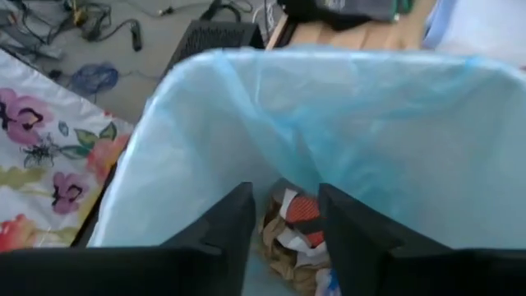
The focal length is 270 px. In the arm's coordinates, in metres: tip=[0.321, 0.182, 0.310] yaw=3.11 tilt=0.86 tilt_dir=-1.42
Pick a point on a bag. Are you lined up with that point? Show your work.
Bag: pixel (394, 123)
Where the gripper would land if lowered straight down: (316, 258)
Gap right in the picture ≈ 0.067 m
Gap up in the picture ≈ 0.067 m
Picture right, in the arm's axes = (cos(yaw), sin(yaw)) = (cos(3.11), sin(3.11)) = (-1.000, 0.032)
Picture up, in the arm's axes = (-sin(yaw), cos(yaw)) = (-0.032, -1.000)
Move = gap right × picture right + gap up × picture up = 0.067 × (-1.000, 0.032) + 0.067 × (-0.032, -1.000) = (-0.069, -0.065) m
New position = tip + move = (0.321, 0.182) + (-0.069, -0.065) = (0.252, 0.117) m
Length of the move = √((-0.069)² + (-0.065)²) = 0.095 m
Lined up (within 0.02 m)? 0.095 ≥ 0.02, so no
